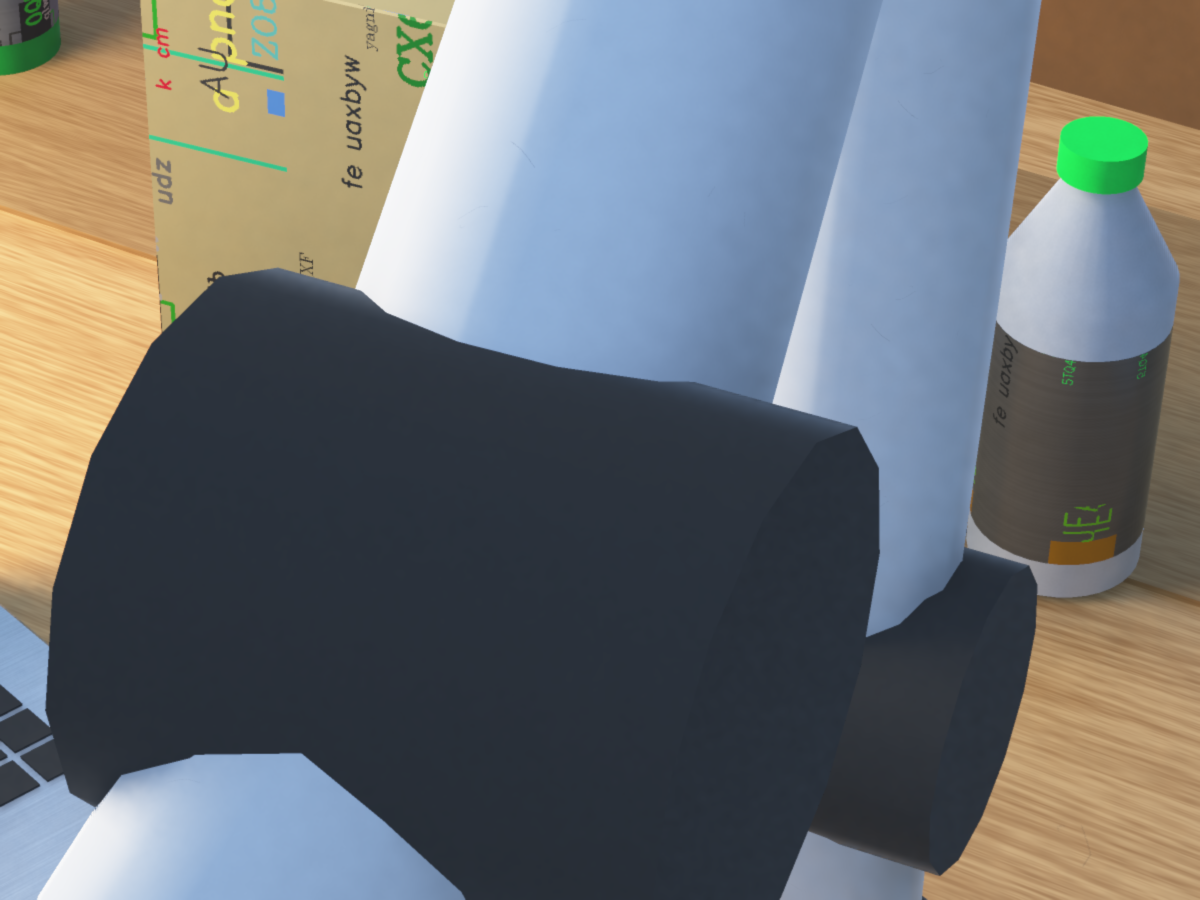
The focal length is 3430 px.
For this image, determine the depth of the bottle near x=1077, y=371. Measure in millimetres. Just the number.

1191

For this image, determine the depth of the spot at pixel x=773, y=518. Measure in millimetres. Just the number.

478

For this image, determine the depth of the spot at pixel x=36, y=10. Measure in millimetres. Just the number.

1527

For this image, determine the depth of the spot at pixel x=673, y=496. Measure in millimetres. Just the number.

478

For this image, determine the depth of the spot at pixel x=268, y=135. Measure in millimetres. Just the number.

1196

For this image, determine the depth of the spot at pixel x=915, y=898. Measure in millimetres. Just the number.

1007

